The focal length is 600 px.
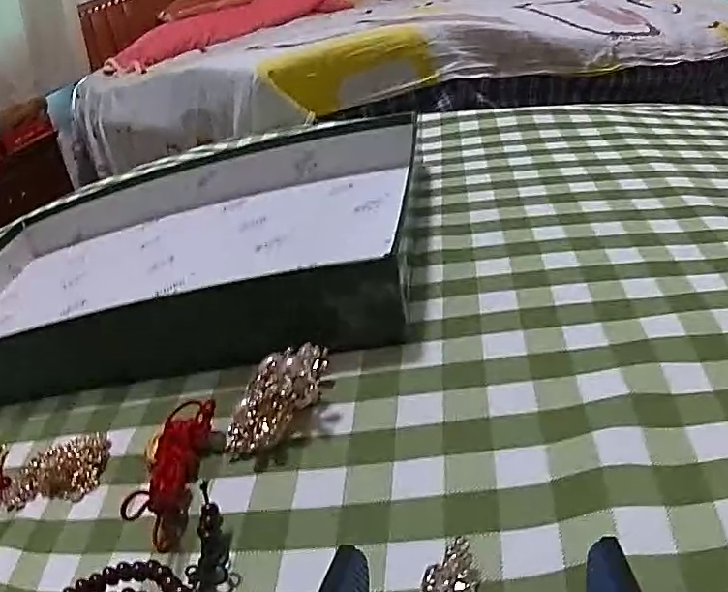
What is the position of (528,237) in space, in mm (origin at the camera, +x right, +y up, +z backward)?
(75, 28, -270)

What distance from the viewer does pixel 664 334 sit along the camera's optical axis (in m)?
0.187

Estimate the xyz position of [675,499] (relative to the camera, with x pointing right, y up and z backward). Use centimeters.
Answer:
(7.8, -5.0, -12.9)

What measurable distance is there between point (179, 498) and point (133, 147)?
1.324 metres

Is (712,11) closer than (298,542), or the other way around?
(298,542)

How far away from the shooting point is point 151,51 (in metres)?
2.018

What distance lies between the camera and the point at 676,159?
0.340 metres

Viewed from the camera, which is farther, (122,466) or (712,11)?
(712,11)

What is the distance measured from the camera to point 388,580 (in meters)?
0.130

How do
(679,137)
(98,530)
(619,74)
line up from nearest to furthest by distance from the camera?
(98,530) → (679,137) → (619,74)

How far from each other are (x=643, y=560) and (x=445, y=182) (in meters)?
0.273

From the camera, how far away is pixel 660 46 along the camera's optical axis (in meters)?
0.931

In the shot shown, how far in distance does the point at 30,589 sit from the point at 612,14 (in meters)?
1.221

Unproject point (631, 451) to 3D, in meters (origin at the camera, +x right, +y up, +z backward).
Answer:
(0.073, -0.041, -0.146)

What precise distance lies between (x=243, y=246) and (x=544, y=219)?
16.2cm

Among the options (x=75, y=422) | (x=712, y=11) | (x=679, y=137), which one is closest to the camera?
(x=75, y=422)

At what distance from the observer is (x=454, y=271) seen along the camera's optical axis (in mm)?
256

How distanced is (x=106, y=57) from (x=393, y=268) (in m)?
2.603

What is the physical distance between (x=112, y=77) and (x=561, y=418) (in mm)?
2267

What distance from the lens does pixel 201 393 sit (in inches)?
8.61

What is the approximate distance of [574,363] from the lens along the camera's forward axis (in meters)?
0.185

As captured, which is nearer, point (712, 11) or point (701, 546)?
point (701, 546)

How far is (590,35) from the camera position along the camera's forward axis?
861 millimetres
